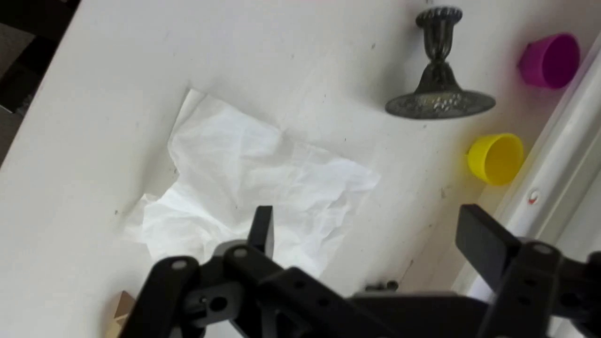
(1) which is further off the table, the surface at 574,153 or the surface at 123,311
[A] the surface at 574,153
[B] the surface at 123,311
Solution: A
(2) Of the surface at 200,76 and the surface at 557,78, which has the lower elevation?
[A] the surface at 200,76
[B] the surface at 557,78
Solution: A
